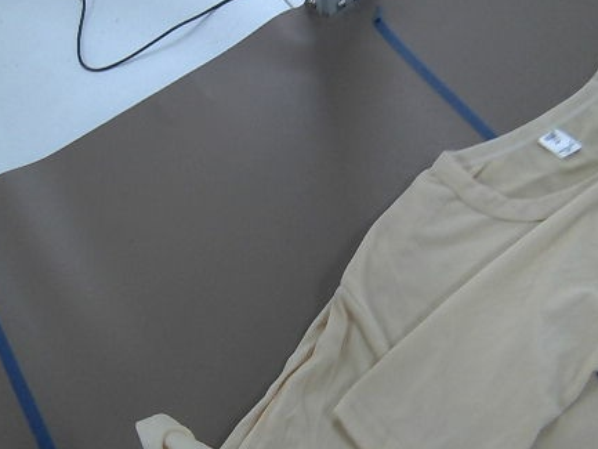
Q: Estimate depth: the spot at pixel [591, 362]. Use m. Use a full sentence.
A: The spot at pixel [591, 362] lies at roughly 0.424 m from the camera.
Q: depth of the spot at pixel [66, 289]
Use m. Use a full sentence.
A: The spot at pixel [66, 289] appears at a camera distance of 0.483 m.
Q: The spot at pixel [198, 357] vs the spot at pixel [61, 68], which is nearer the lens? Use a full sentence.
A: Between the spot at pixel [198, 357] and the spot at pixel [61, 68], the lens is nearest to the spot at pixel [198, 357].
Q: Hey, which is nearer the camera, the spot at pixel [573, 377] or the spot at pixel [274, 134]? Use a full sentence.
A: Of the spot at pixel [274, 134] and the spot at pixel [573, 377], the one nearer the lens is the spot at pixel [573, 377].
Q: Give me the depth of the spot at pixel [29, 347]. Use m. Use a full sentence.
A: From the look of it, the spot at pixel [29, 347] is 0.462 m from the camera.
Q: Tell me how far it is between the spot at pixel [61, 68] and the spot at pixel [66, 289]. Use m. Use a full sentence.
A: The spot at pixel [61, 68] and the spot at pixel [66, 289] are 0.352 m apart.
